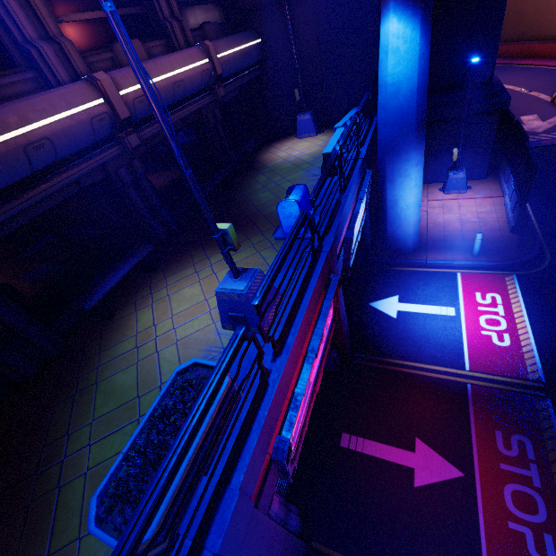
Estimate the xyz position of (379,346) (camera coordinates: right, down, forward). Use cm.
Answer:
(351, 236, 988)

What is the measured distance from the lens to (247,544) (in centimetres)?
388

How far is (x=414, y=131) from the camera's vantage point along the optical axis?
9.49 meters

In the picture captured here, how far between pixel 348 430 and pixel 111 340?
22.2 feet

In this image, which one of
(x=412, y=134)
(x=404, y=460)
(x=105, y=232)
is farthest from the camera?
(x=412, y=134)

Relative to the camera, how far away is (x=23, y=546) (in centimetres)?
410

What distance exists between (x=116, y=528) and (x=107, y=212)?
7.78 meters

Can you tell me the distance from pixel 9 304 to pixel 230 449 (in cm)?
601

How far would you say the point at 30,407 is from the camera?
5978 mm

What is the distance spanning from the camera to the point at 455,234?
12687mm

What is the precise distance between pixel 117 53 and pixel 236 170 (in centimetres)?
594

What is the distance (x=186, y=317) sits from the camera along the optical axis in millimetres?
6769

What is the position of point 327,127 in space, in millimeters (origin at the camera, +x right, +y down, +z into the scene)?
(2578, -7771, 14736)

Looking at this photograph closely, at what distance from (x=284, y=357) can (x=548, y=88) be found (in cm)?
3209

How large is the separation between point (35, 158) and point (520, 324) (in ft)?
45.0

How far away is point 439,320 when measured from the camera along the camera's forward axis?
999cm

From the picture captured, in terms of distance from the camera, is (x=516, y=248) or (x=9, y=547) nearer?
(x=9, y=547)

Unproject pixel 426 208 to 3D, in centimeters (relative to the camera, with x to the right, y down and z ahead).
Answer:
(765, -358, 1467)

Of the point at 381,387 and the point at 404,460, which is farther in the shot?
the point at 381,387

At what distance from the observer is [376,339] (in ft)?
33.2

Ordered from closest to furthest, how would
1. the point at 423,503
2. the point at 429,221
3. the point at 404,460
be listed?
the point at 423,503 < the point at 404,460 < the point at 429,221

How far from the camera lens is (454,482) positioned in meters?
6.79
